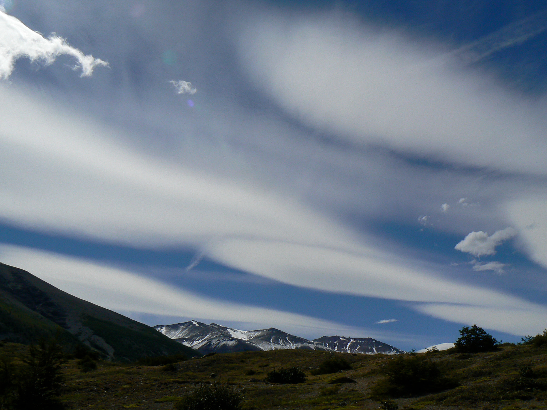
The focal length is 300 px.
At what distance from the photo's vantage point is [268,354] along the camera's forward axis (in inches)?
2031

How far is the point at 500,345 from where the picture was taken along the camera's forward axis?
3566 cm

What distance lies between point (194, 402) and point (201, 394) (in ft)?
1.64

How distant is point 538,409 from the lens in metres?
14.0

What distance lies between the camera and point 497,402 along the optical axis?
15.9m

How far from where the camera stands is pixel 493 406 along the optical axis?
50.7 feet

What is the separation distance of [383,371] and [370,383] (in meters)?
3.07

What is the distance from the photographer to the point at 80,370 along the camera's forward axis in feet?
123

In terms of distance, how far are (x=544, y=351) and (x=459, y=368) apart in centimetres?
807

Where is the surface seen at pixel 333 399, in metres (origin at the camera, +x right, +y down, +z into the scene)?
(4.14, 13.44, 20.98)

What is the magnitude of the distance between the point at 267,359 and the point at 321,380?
2060 centimetres

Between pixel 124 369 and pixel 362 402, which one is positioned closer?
pixel 362 402

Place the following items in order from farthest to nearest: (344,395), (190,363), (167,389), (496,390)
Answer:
1. (190,363)
2. (167,389)
3. (344,395)
4. (496,390)

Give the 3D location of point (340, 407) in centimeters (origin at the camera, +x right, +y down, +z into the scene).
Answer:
(408, 1231, 1847)

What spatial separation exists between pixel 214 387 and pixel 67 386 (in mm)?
17148

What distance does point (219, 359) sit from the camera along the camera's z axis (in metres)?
45.4

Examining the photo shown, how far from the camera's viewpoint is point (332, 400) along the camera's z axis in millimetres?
20562

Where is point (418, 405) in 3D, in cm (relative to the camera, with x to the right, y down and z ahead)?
(834, 1156, 1748)

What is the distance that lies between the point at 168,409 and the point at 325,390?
1159cm

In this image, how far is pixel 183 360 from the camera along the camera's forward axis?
49.4 m

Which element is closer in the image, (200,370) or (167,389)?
(167,389)

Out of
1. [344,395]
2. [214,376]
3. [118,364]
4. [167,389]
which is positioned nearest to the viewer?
[344,395]

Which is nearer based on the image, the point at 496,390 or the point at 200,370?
the point at 496,390
